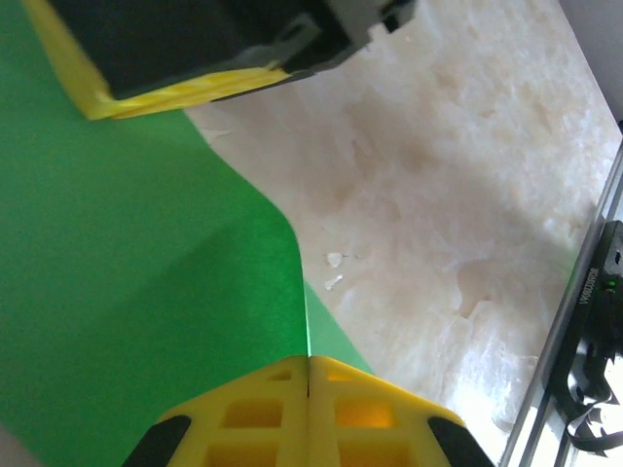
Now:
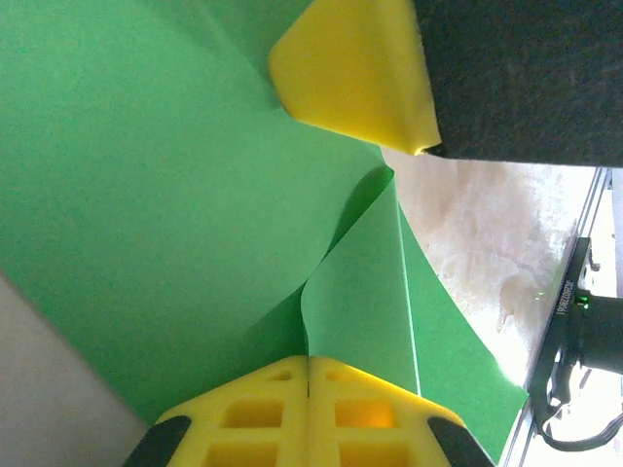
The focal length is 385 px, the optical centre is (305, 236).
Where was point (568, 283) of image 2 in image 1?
[593, 270]
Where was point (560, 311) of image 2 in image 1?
[583, 301]
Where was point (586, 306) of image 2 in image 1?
[614, 292]
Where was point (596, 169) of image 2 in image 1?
[620, 150]
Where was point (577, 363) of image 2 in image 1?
[616, 355]
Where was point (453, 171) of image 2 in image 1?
[349, 163]
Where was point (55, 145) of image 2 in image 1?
out of view
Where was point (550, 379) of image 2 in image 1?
[572, 374]
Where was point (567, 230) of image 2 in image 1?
[576, 213]
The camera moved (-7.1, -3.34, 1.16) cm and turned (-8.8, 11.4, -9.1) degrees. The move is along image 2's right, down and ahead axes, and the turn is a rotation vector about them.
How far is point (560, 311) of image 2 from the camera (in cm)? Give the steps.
Match in image 1: (583, 301)
Lens distortion: small
Corrected for the turn = (583, 301) rotated by (8.8, -11.4, 9.1) degrees = (469, 270)
Shift in x = 469 - 560 = -91 px
Pixels from centre = 469 - 305 = 164 px
Depth = (focal length * move right - pixels from centre * move ahead) / shift = (385 * (-7.1) - 164 * 1.16) / (-91) = (-2733.5 - 190.24) / (-91) = -2923.74 / (-91) = 32.1 cm
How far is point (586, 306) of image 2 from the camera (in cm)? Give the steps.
Match in image 1: (614, 292)
Lens distortion: small
Corrected for the turn = (614, 292) rotated by (8.8, -11.4, 9.1) degrees = (494, 265)
Shift in x = 494 - 586 = -92 px
Pixels from centre = 494 - 305 = 189 px
Depth = (focal length * move right - pixels from centre * move ahead) / shift = (385 * (-7.1) - 189 * 1.16) / (-92) = (-2733.5 - 219.24) / (-92) = -2952.74 / (-92) = 32.1 cm
